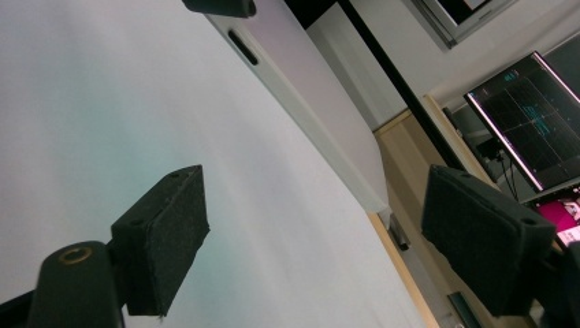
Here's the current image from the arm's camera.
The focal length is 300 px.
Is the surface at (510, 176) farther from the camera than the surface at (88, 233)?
Yes
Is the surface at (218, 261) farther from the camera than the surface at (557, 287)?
Yes
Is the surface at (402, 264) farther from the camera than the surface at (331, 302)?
Yes
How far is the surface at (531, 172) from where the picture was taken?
1.438 meters from the camera.
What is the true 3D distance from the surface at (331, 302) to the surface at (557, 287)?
Straight line: 0.235 meters.
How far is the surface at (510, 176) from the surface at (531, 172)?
Close to 0.243 meters.
